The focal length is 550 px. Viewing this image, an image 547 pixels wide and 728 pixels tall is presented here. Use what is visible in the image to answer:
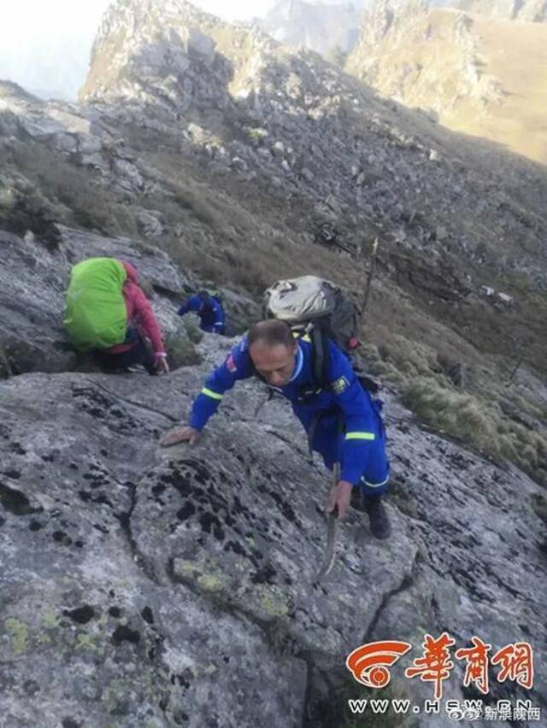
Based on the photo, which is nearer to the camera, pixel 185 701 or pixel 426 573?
pixel 185 701

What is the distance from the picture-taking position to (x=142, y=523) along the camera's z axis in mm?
3721

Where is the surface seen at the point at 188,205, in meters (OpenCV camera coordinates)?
(-3.77, -7.05, 24.33)

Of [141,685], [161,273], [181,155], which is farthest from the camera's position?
[181,155]

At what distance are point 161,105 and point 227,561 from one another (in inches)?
1880

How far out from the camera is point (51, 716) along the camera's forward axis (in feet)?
8.43

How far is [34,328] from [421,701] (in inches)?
205

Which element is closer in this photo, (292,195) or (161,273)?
(161,273)

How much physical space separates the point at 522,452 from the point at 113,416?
10433 mm

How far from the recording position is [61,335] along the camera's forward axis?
21.1 feet

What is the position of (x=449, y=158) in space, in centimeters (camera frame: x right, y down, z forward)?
(1846, -2154, 5741)

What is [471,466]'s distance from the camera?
8352 millimetres

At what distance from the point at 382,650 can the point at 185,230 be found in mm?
17926

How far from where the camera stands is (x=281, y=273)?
20.8 m

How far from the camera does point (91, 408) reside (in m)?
4.83

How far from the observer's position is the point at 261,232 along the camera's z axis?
89.0 feet

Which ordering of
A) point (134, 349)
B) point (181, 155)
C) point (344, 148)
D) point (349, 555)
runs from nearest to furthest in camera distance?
point (349, 555)
point (134, 349)
point (181, 155)
point (344, 148)

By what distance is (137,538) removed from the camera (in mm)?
3611

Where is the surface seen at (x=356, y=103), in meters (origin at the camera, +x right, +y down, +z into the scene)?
(8.79, -27.51, 57.94)

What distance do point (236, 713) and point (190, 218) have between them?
2128 cm

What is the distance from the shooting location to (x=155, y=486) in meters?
4.00

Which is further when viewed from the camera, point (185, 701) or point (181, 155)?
point (181, 155)

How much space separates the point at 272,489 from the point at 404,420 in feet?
15.6
